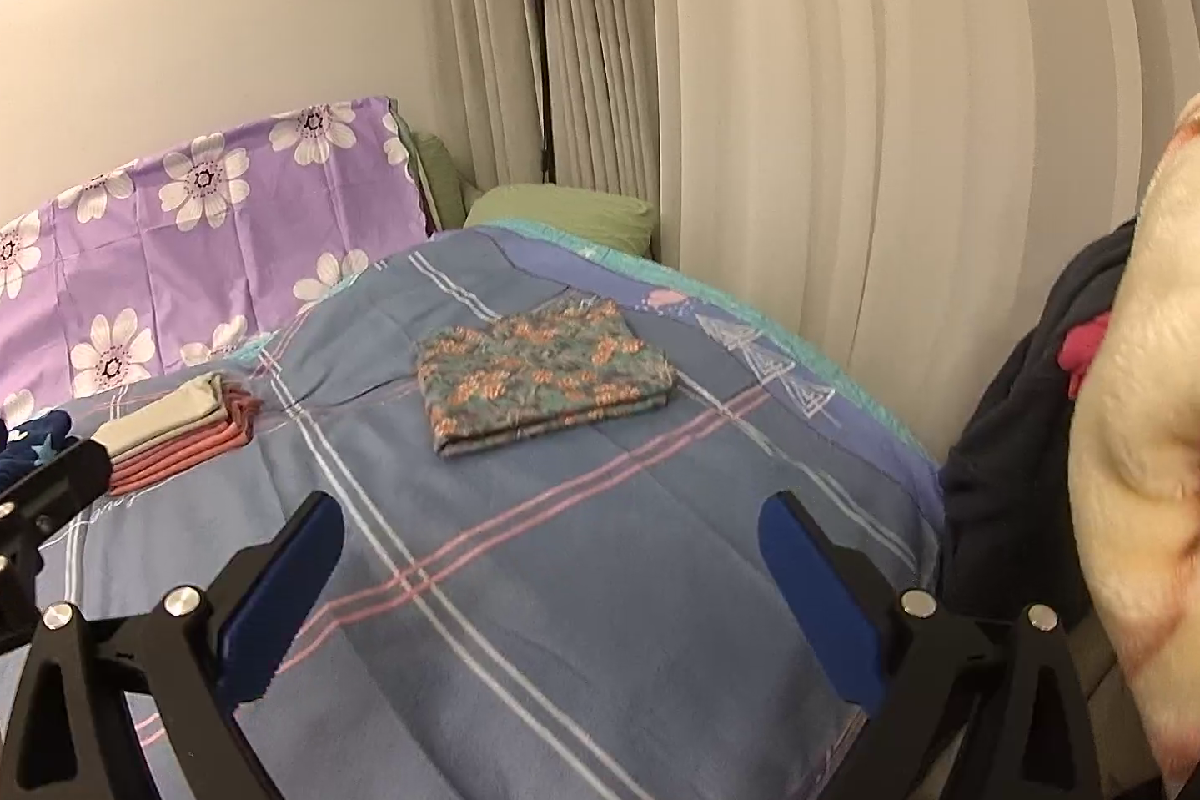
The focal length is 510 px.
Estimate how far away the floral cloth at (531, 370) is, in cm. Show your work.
Physical size ≈ 21.9 cm
Opposite edges: (423, 396), (647, 343)
Size in pixels = √((647 − 423)² + (396 − 343)²) = 230 px
Distance = focal length × physical size ÷ size in pixels = 510 × 21.9 ÷ 230 = 48.6 cm
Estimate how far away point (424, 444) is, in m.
0.406
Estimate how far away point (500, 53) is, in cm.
125.2
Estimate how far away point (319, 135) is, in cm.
117.0
